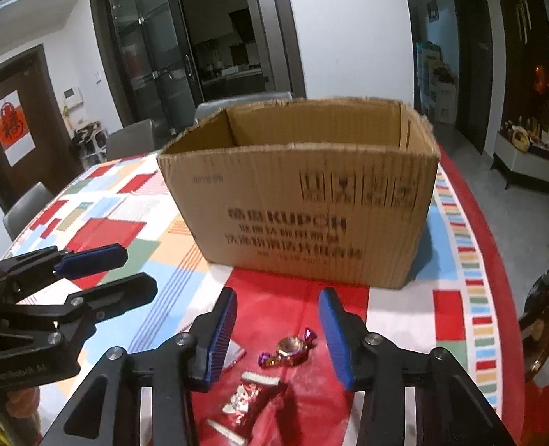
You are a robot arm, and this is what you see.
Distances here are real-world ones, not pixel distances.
| point-to-point distance pixel (136, 52)–pixel (203, 96) | 0.76m |
| closer one (pixel (203, 96), pixel (306, 194)) | pixel (306, 194) |
| pixel (460, 273) z-depth | 0.21m |
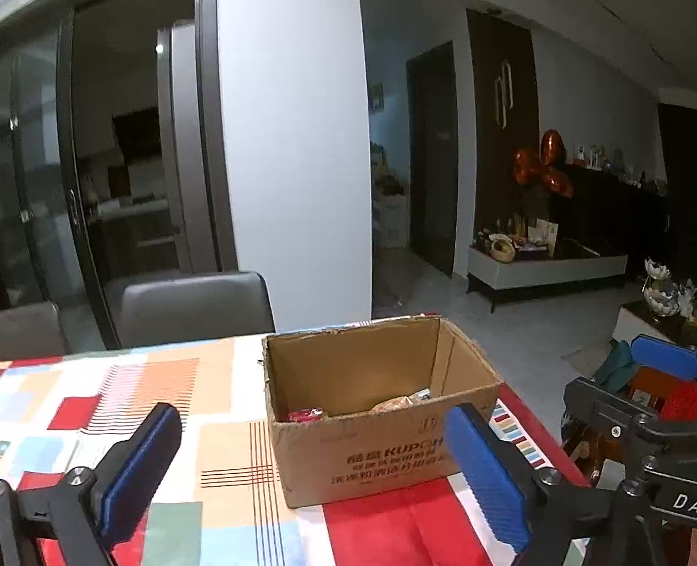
| point-to-point distance pixel (149, 161)–pixel (392, 164) | 2.76m |
| closer one (pixel (114, 275), pixel (392, 164)) | pixel (114, 275) |
| pixel (156, 345) z-depth | 0.69m |
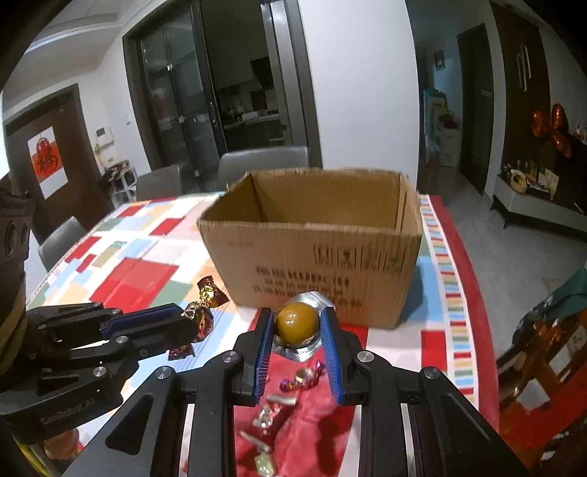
| point-to-point distance pixel (238, 124)–pixel (199, 238) | 3.15m |
| closer one (pixel (332, 244), pixel (370, 145)) | pixel (332, 244) |
| pixel (238, 124) z-depth | 2.94m |
